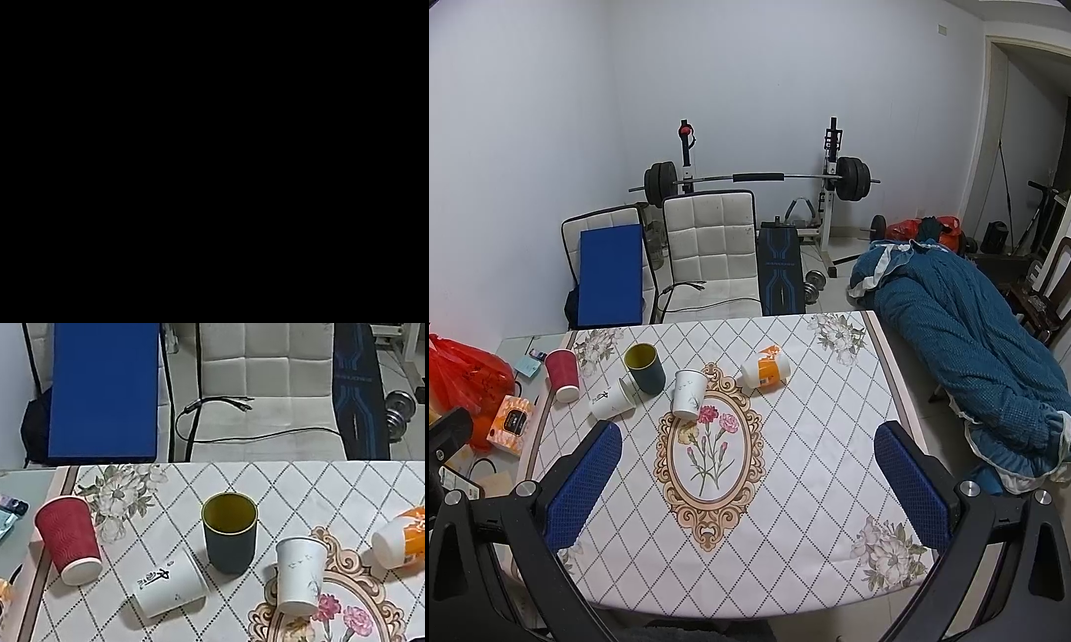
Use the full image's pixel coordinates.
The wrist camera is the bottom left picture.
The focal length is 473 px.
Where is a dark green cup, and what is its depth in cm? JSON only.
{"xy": [229, 530], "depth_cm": 63.0}
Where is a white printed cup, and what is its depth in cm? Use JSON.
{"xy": [169, 584], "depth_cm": 58.2}
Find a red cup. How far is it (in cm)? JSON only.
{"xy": [67, 539], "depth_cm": 62.7}
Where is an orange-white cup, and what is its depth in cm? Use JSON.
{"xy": [407, 536], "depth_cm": 58.8}
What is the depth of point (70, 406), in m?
1.192
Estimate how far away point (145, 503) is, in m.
0.746
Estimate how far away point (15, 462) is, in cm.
123.6
